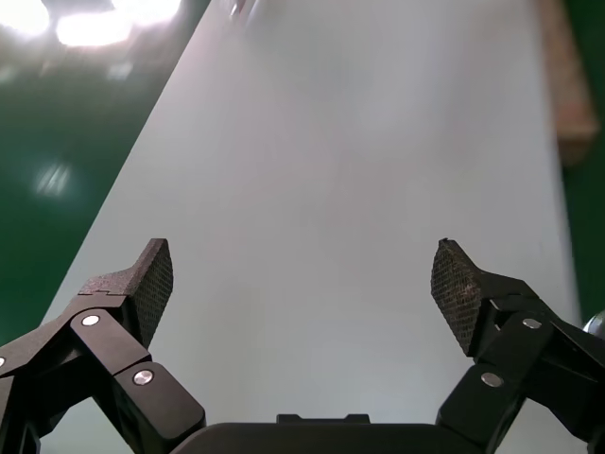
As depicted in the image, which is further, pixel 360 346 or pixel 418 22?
pixel 418 22

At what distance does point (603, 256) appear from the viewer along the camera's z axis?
511mm

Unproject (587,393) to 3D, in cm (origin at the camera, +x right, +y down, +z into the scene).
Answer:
(6.7, 3.9, 10.0)

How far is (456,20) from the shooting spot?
69.1 cm

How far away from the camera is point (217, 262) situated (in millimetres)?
481

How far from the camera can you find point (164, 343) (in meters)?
0.434

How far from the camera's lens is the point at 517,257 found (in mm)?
483

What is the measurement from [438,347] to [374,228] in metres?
0.152

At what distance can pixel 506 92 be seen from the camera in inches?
23.82

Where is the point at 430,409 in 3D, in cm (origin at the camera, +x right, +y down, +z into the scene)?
(12.4, 17.7, 40.3)

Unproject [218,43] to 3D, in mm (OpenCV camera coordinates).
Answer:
(-140, -305, 680)

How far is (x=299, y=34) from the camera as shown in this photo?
2.263ft

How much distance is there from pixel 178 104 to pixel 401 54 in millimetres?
355

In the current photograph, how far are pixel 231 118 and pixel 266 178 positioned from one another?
121mm

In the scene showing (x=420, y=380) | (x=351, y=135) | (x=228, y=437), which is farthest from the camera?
(x=351, y=135)

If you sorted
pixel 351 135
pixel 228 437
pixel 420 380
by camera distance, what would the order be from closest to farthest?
1. pixel 228 437
2. pixel 420 380
3. pixel 351 135

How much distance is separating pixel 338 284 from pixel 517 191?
10.12 inches

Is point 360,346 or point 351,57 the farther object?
point 351,57

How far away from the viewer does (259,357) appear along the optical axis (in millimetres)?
427

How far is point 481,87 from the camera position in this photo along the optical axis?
612 millimetres

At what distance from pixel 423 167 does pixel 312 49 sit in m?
0.281

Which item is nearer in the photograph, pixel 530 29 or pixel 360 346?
pixel 360 346

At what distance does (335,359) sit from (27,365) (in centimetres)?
36.7
